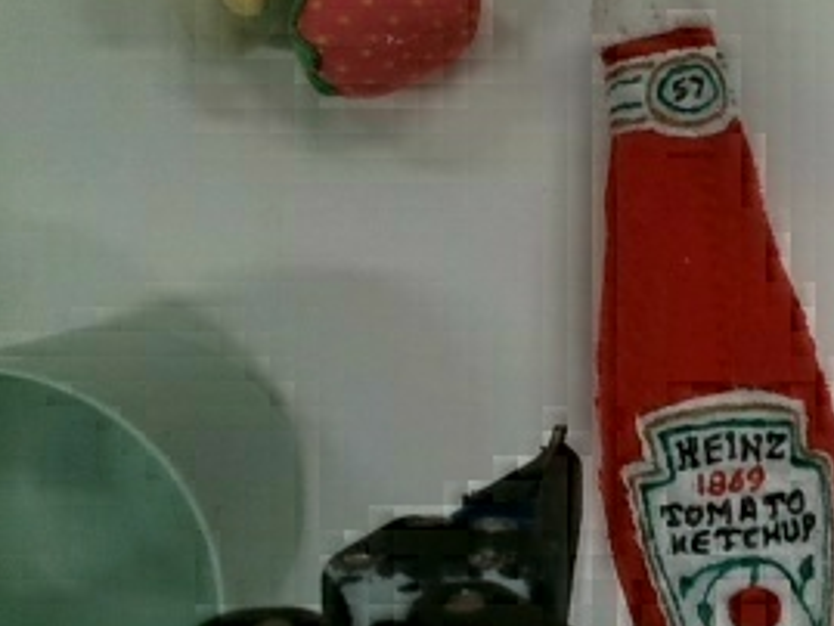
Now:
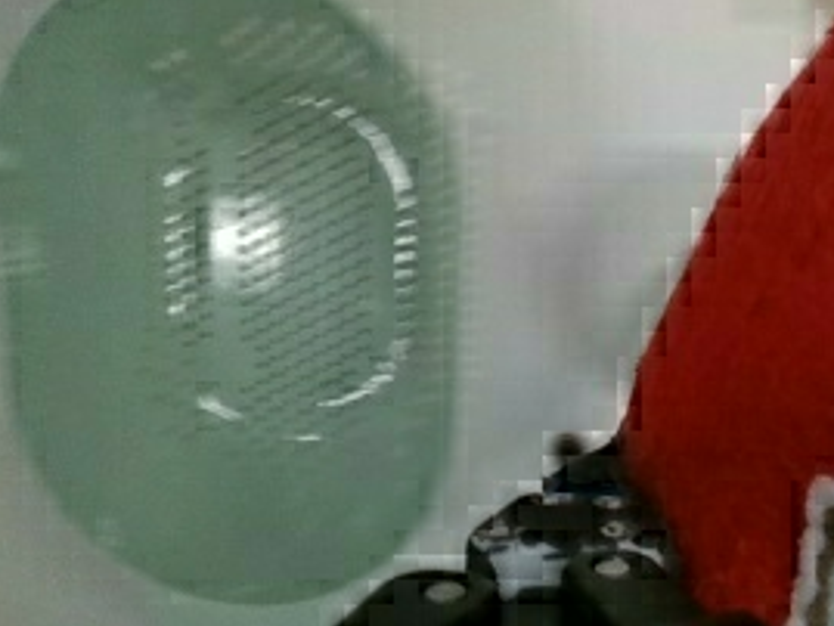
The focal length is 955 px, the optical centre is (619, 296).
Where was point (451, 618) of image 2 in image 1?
on the gripper
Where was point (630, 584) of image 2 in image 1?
on the gripper
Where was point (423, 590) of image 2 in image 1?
on the gripper
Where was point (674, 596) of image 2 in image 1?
on the gripper
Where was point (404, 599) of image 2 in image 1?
on the gripper
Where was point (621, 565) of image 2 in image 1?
on the gripper
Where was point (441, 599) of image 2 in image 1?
on the gripper
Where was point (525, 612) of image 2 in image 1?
on the gripper
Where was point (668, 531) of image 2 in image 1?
on the gripper
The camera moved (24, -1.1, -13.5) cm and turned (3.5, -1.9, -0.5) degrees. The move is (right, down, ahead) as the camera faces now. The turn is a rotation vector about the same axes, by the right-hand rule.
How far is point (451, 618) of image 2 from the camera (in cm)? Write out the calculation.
In image 1: it moves with the camera, so can't triangulate
Depth ≈ 9.6 cm
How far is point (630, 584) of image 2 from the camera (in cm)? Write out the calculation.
In image 1: it moves with the camera, so can't triangulate
Depth ≈ 10.4 cm
